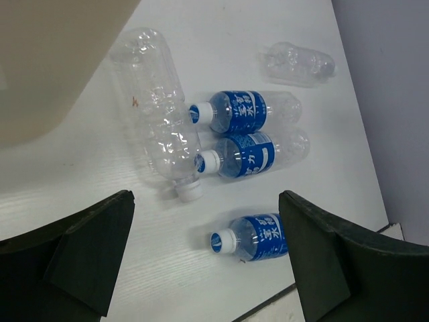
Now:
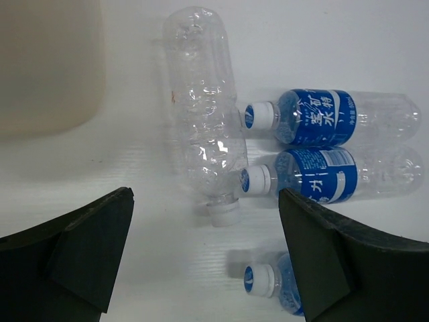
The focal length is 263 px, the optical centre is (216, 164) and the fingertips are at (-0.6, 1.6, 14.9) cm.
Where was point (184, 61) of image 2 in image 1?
[142, 72]
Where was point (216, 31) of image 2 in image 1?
[164, 46]
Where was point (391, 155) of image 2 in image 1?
[289, 134]
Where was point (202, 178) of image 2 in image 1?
[169, 165]
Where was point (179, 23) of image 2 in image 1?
[131, 41]
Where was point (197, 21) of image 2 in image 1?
[147, 38]
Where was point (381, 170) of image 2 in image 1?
[286, 145]
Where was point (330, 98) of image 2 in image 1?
[248, 96]
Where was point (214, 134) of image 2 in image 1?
[176, 128]
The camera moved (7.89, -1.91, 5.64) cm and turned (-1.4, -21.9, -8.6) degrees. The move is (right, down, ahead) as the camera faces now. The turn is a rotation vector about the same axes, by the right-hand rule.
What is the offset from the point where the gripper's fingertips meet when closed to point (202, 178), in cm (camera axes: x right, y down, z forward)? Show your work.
In image 1: (169, 165)
Lens distortion: small
Corrected for the turn = (169, 165) rotated by (1.4, 21.9, 8.6) degrees = (271, 159)
Parallax in x = 271 - 202 = 69 px
Pixels from centre = 271 - 216 = 55 px
Depth = (focal length × move right - pixels from centre × move ahead) / parallax = (263 × 7.89 - 55 × 5.64) / 69 = (2075.07 - 310.2) / 69 = 1764.87 / 69 = 25.6 cm
Right of the camera = (x - centre x) × depth / focal length = (202 - 216) × 25.6 / 263 = -1.4 cm
Down from the camera = (y - centre y) × depth / focal length = (178 - 164) × 25.6 / 263 = 1.4 cm
From the fingertips = (right, down, depth) - fingertips = (-1.4, 1.4, 25.6) - (-0.6, 1.6, 14.9) = (-0.8, -0.2, 10.7) cm
Between the fingers? no
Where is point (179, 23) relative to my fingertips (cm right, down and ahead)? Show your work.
In image 1: (131, 41)
Lens distortion: small
Corrected for the turn = (131, 41) rotated by (1.4, 21.9, 8.6) degrees = (253, 34)
Parallax in x = 253 - 179 = 74 px
Pixels from centre = 253 - 216 = 37 px
Depth = (focal length × move right - pixels from centre × move ahead) / parallax = (263 × 7.89 - 37 × 5.64) / 74 = (2075.07 - 208.68) / 74 = 1866.39 / 74 = 25.2 cm
Right of the camera ≈ -3.6 cm
Down from the camera ≈ -13.7 cm
From the fingertips = (right, down, depth) - fingertips = (-3.6, -13.7, 25.2) - (-0.6, 1.6, 14.9) = (-3.0, -15.3, 10.3) cm
Between the fingers? no
